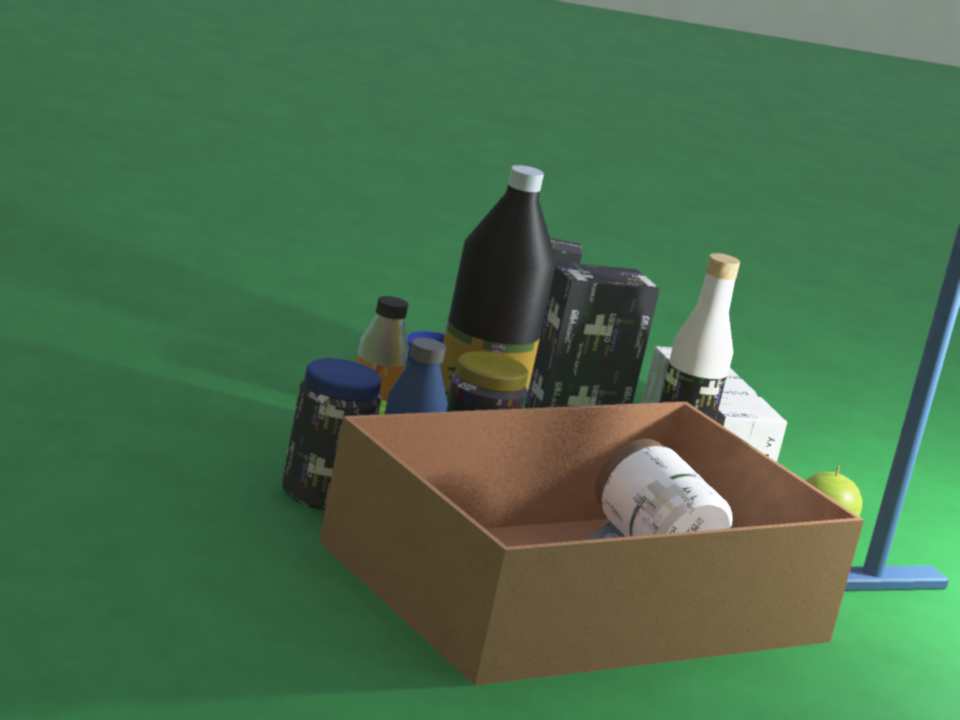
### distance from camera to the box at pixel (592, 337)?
roughly 7.8 ft

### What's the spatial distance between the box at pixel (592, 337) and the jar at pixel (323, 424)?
roughly 1.3 ft

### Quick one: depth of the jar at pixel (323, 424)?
roughly 6.9 ft

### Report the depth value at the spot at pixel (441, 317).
roughly 8.9 ft

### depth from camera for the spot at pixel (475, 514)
roughly 7.0 ft

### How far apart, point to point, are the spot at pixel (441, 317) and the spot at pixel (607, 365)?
roughly 1.2 ft

